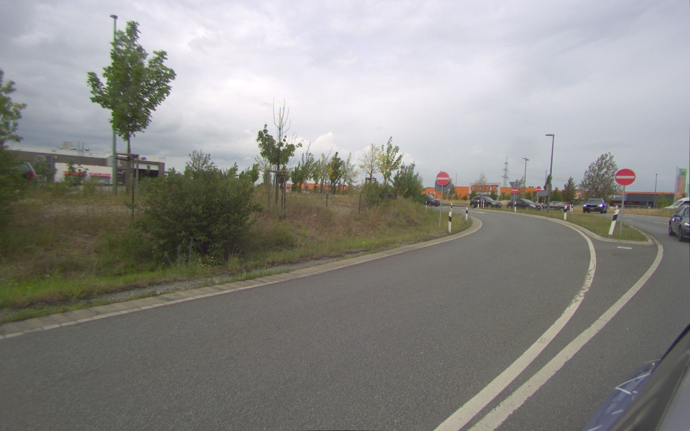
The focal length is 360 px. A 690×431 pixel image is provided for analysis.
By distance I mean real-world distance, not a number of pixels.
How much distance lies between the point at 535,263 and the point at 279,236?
805 cm

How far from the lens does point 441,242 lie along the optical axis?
1407 centimetres

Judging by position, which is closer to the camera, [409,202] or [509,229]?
[509,229]

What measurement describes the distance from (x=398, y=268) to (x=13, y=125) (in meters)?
11.4

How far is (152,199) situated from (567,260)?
1095cm

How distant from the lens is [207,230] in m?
9.68

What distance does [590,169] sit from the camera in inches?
2706

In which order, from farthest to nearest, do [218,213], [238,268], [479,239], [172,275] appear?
[479,239]
[218,213]
[238,268]
[172,275]

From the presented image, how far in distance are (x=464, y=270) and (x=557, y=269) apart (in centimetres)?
226

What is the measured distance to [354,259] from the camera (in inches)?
400

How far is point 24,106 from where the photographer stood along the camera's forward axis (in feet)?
32.2

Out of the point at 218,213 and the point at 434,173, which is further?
the point at 434,173

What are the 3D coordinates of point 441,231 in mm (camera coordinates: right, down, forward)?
(5076, 981, 17826)

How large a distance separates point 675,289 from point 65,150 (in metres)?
60.7

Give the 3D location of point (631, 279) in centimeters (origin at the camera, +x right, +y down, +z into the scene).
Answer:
(597, 135, 732)

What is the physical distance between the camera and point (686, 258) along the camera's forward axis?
9918mm

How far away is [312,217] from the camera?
16504mm

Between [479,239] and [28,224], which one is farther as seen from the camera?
[479,239]

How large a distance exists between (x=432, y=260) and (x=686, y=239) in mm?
12725

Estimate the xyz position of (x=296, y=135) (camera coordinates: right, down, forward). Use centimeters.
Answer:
(-206, -341, 1666)

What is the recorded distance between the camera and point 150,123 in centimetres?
1456

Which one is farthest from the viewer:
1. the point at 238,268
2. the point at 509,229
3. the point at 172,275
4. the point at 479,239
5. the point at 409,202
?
the point at 409,202

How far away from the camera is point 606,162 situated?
219ft
